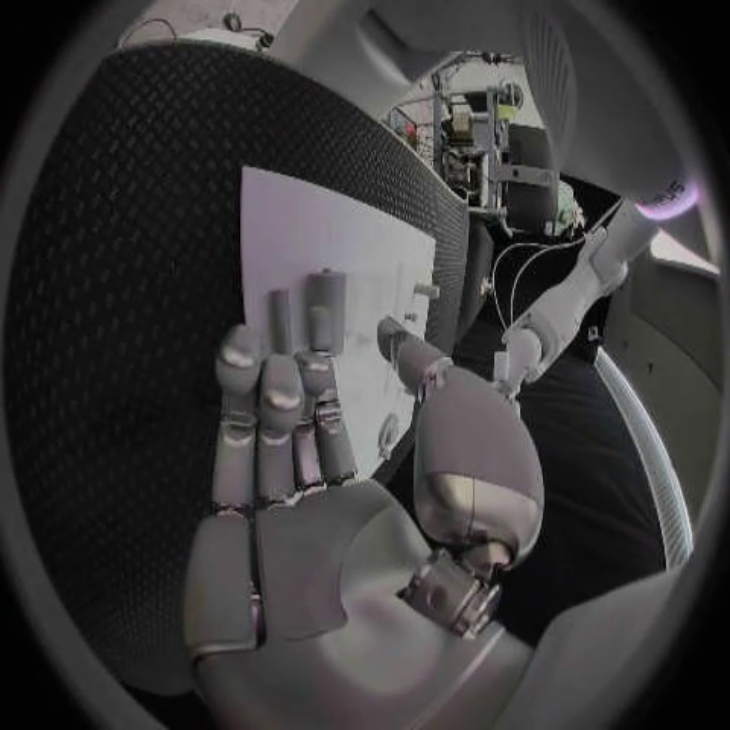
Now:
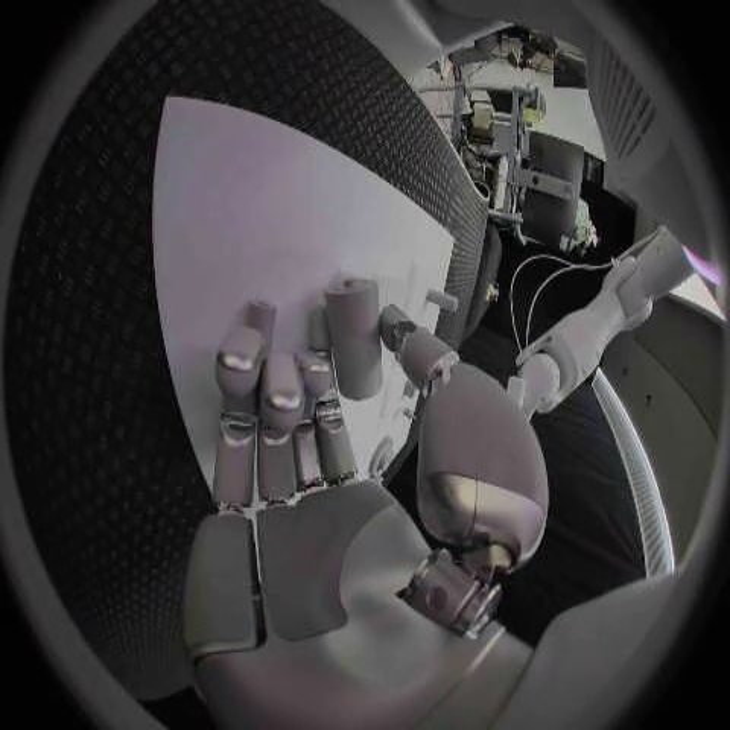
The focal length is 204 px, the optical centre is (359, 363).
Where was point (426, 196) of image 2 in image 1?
[407, 212]
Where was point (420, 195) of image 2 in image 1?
[401, 211]
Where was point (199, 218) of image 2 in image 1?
[263, 243]
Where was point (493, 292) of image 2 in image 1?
[488, 286]
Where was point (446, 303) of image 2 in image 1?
[432, 292]
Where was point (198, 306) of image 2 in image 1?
[263, 296]
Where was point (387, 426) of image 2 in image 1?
[391, 403]
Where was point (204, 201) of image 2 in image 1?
[266, 233]
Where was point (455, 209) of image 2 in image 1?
[436, 216]
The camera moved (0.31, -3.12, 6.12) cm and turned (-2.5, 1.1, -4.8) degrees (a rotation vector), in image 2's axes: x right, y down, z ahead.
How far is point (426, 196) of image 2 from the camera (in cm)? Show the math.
Match in image 1: (407, 212)
Lens distortion: too large to triangulate
Depth by eye ~ 20.0 cm
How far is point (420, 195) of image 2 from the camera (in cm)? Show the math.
Match in image 1: (401, 211)
Lens distortion: too large to triangulate
Depth by eye ~ 19.0 cm
